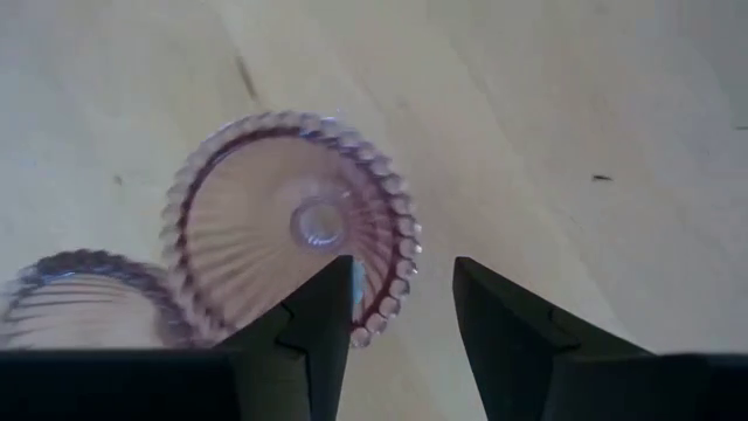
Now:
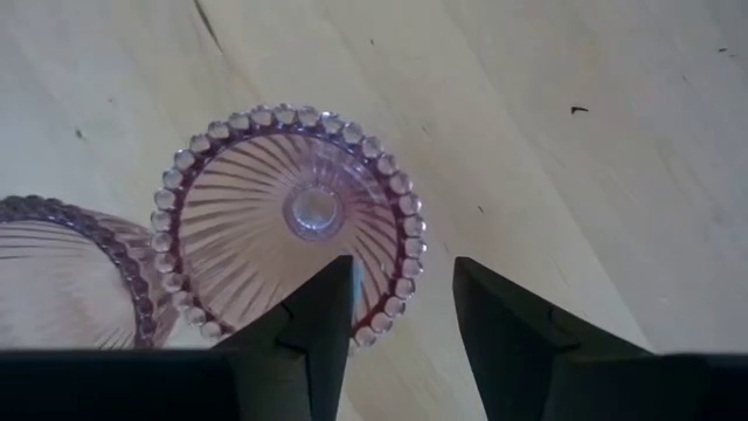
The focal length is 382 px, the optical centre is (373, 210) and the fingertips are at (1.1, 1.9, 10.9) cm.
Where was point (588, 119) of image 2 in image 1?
[609, 186]
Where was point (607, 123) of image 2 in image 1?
[627, 190]
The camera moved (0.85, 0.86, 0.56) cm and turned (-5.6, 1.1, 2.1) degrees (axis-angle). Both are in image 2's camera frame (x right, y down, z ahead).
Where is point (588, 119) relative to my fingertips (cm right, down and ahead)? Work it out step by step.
Same point in image 1: (609, 186)
Lens distortion: small
Corrected for the turn = (609, 186) rotated by (5.6, -1.1, -2.1) degrees = (600, 140)
Shift in y = 140 − 119 = 21 px
Pixels from centre = 140 − 210 = -70 px
Depth = (focal length × move down − pixels from centre × move ahead) ÷ shift = (382 × 0.86 − (-70) × 0.56) ÷ 21 = (328.52 − (-39.2)) ÷ 21 = 367.72 ÷ 21 = 17.5 cm
Right of the camera ≈ 10.0 cm
Down from the camera ≈ -4.2 cm
From the fingertips = (right, down, depth) − fingertips = (10.0, -4.2, 17.5) − (1.1, 1.9, 10.9) = (8.9, -6.1, 6.6) cm
Between the fingers? no
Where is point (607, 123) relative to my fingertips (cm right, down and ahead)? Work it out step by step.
Same point in image 1: (627, 190)
Lens distortion: small
Corrected for the turn = (627, 190) rotated by (5.6, -1.1, -2.1) degrees = (618, 144)
Shift in y = 144 − 123 = 21 px
Pixels from centre = 144 − 210 = -66 px
Depth = (focal length × move down − pixels from centre × move ahead) ÷ shift = (382 × 0.86 − (-66) × 0.56) ÷ 21 = (328.52 − (-36.96)) ÷ 21 = 365.48 ÷ 21 = 17.4 cm
Right of the camera = (x − centre x) × depth ÷ focal length = (607 − 373) × 17.4 ÷ 382 = 10.7 cm
Down from the camera = (y − centre y) × depth ÷ focal length = (123 − 210) × 17.4 ÷ 382 = -4.0 cm
From the fingertips = (right, down, depth) − fingertips = (10.7, -4.0, 17.4) − (1.1, 1.9, 10.9) = (9.6, -5.9, 6.5) cm
Between the fingers? no
